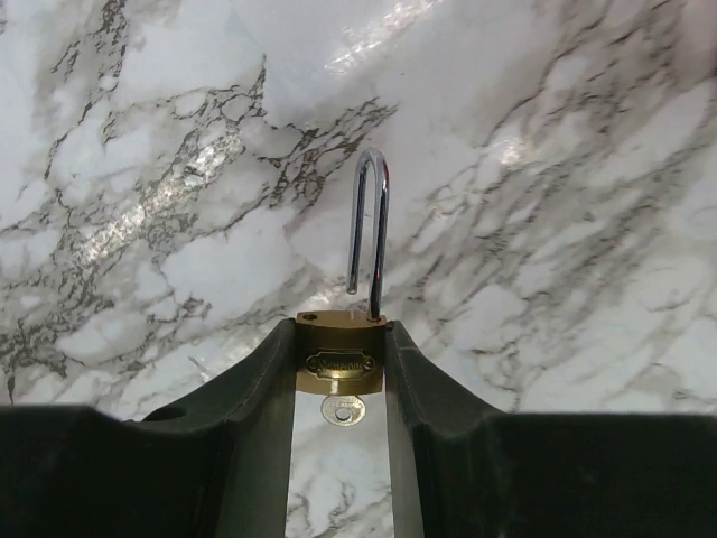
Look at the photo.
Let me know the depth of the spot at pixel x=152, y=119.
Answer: Approximately 175 mm
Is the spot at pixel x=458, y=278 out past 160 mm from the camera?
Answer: Yes
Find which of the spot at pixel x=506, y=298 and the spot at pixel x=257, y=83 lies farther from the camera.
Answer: The spot at pixel x=506, y=298
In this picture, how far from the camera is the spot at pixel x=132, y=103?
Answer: Approximately 172 mm
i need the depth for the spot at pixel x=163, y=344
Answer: Approximately 207 mm
